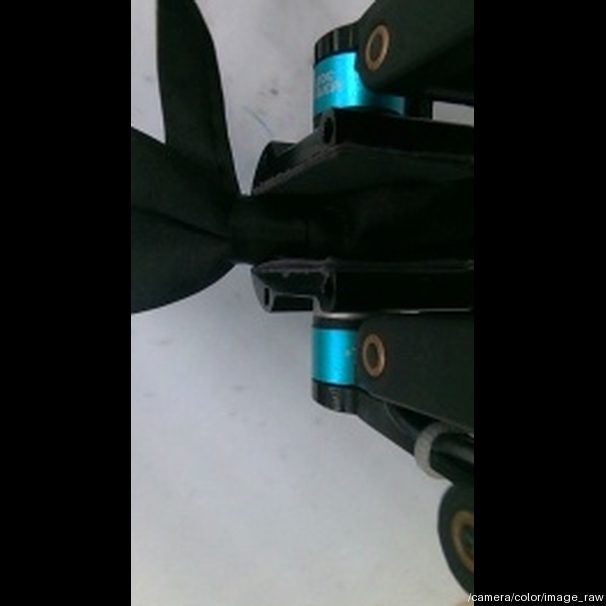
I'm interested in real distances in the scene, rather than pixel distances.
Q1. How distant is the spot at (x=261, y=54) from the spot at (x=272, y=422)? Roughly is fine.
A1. approximately 113 millimeters

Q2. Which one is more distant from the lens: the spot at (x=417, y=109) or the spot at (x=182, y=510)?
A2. the spot at (x=182, y=510)

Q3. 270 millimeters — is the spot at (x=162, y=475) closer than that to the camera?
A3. yes

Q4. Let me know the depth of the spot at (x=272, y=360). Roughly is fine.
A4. approximately 158 millimeters

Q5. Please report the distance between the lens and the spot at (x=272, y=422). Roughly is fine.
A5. approximately 161 millimeters

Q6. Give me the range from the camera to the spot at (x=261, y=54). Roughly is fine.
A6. approximately 144 millimeters

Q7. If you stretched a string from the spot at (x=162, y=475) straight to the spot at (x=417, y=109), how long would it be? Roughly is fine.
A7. approximately 149 millimeters

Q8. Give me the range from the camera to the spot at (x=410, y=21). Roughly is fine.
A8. approximately 63 millimeters

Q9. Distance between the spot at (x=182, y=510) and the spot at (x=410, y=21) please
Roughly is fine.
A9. approximately 166 millimeters

